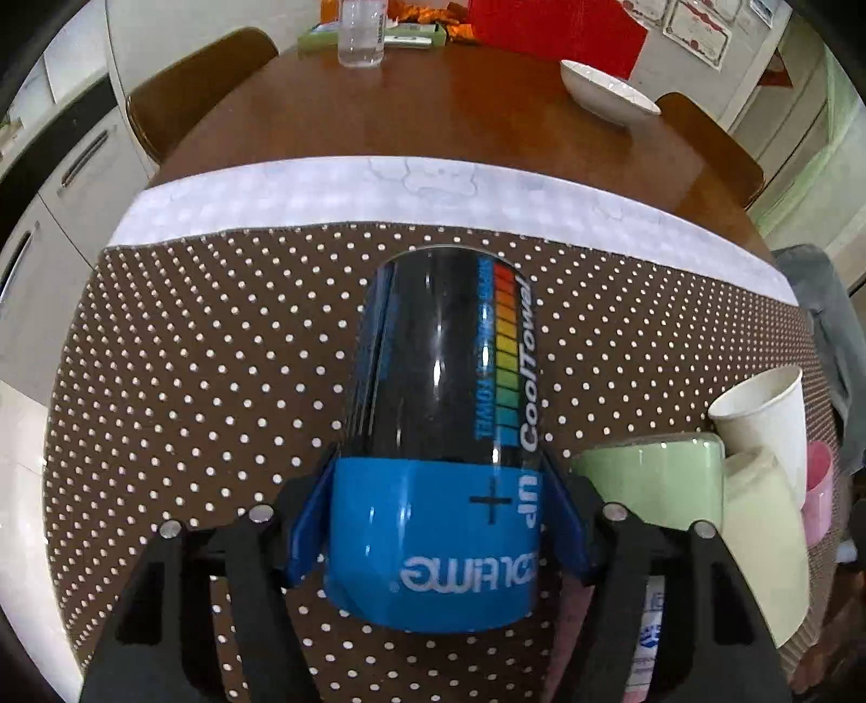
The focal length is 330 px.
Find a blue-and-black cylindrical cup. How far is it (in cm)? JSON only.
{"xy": [437, 518], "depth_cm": 6.9}
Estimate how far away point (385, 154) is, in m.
0.21
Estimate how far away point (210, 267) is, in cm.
15.6
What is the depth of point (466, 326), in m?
0.09
